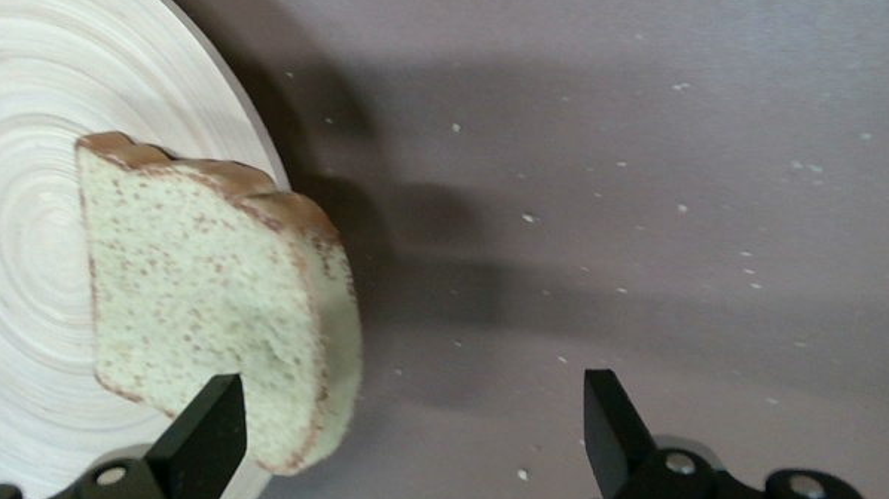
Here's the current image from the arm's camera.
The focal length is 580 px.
To keep clear of the bread located at (219, 271), which way should the gripper head, left or right, from the camera's view? right
With the picture turned half a revolution, where would the gripper lie relative to the bread located at (219, 271), left or right? left
